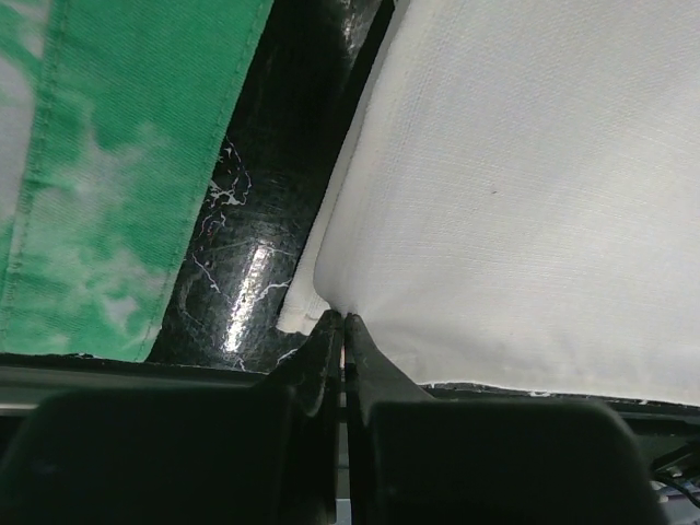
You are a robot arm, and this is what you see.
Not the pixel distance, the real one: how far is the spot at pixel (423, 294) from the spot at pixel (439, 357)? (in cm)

I'd say 4.3 centimetres.

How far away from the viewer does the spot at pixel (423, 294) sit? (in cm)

Maybe 16.6 centimetres.

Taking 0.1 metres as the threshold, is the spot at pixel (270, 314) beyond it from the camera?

Yes.

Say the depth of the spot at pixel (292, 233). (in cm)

I'd estimate 15.3 centimetres.

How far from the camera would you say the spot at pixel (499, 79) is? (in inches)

5.0 inches, roughly.

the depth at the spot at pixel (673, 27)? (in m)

It's roughly 0.124 metres from the lens.

